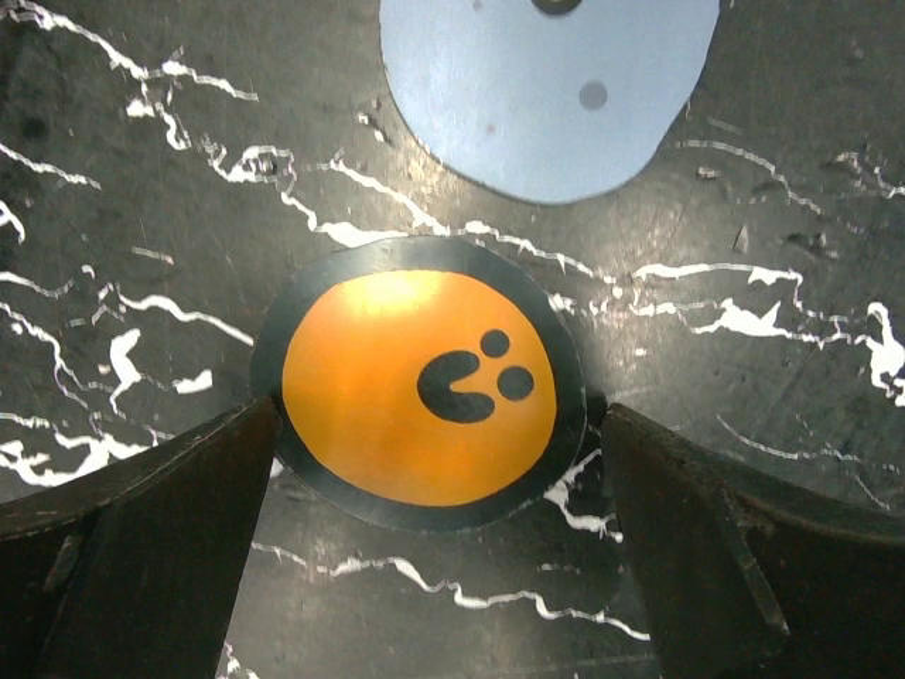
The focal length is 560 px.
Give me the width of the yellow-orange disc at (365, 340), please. Around 7.4 centimeters.
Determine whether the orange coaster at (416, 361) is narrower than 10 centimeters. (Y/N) Y.
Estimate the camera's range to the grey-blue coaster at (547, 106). Around 13.9 centimeters.
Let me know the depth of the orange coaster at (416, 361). Around 14.9 centimeters.
